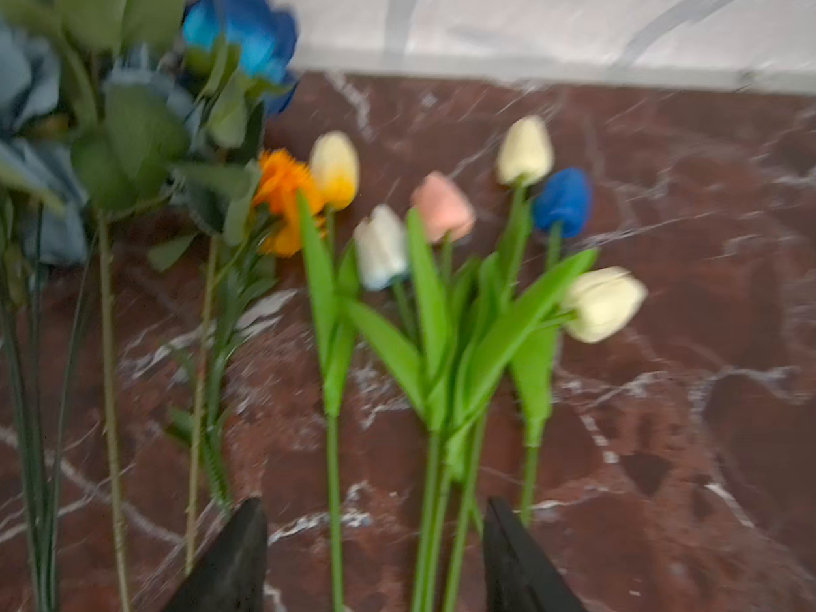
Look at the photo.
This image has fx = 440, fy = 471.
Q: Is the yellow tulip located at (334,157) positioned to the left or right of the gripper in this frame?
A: I'm going with left.
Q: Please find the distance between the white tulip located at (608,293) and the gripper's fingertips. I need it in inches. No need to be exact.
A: 8in, roughly.
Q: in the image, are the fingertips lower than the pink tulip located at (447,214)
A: Yes.
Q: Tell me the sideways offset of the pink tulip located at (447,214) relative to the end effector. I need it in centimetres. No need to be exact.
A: 5cm to the right or so.
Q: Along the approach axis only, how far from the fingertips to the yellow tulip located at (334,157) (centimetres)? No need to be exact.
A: Around 21cm forward.
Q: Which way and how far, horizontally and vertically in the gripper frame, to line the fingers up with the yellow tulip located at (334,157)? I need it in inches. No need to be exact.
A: The gripper should go 1in to the left and 1in up.
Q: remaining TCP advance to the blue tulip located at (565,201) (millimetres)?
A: It's 205mm.
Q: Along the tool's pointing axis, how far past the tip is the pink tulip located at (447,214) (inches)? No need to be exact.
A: The pink tulip located at (447,214) is 7in ahead.
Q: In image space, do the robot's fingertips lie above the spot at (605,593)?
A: Yes.
